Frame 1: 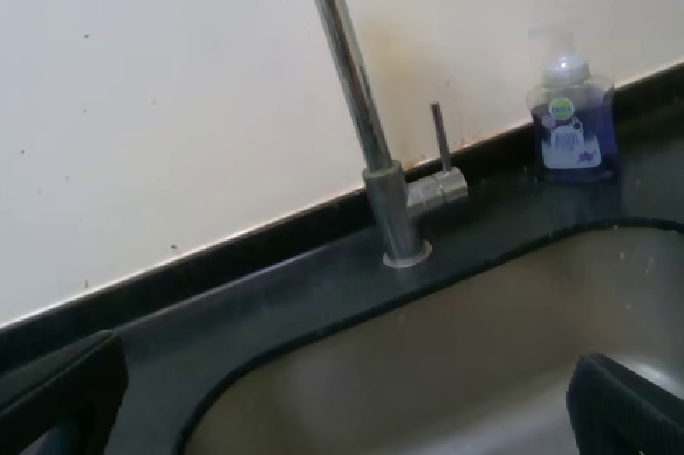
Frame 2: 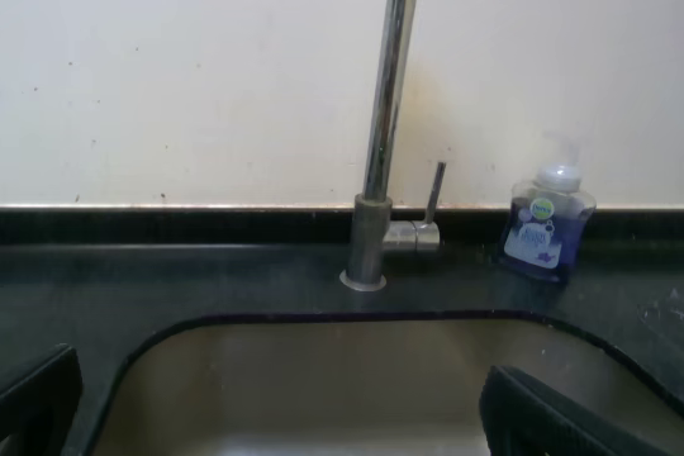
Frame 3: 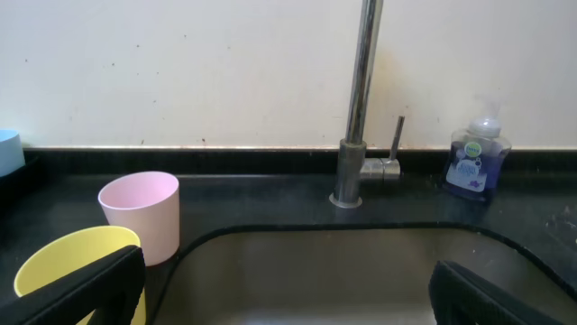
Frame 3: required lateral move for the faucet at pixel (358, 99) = Right.
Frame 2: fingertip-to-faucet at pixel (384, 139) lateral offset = Right 6.5 centimetres.
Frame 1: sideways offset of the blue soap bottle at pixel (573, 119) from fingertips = Right 17.1 centimetres.
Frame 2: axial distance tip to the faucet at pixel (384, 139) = 25.8 centimetres.
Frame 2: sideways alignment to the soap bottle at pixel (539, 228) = Right 22.7 centimetres.
